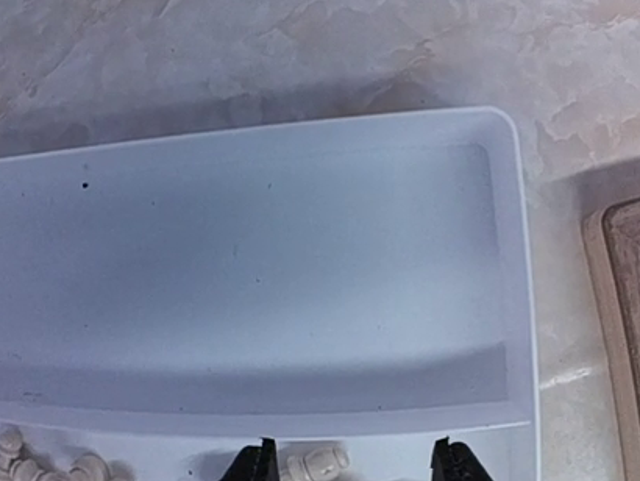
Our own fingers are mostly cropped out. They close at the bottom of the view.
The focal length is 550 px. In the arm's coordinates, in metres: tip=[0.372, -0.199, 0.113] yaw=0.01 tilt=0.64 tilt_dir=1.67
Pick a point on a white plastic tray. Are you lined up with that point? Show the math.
White plastic tray: pixel (160, 303)
Where the gripper would land if it went straight down: (373, 383)
Error right in the image ≈ -0.084 m
Error up in the image ≈ 0.030 m
Image right, in the arm's axes = (cos(yaw), sin(yaw)) = (cos(0.01), sin(0.01)) = (1.000, 0.010)
Image up, in the arm's axes = (-sin(yaw), cos(yaw)) = (-0.010, 1.000)
Move = error right · image right + error up · image up = -0.084 · (1.000, 0.010) + 0.030 · (-0.010, 1.000) = (-0.084, 0.029) m
Target = tip + move = (0.372, -0.199) + (-0.084, 0.029) = (0.288, -0.170) m
Length of the move = √((-0.084)² + 0.029²) = 0.089 m
Lined up (within 0.02 m)? 0.089 ≥ 0.02, so no
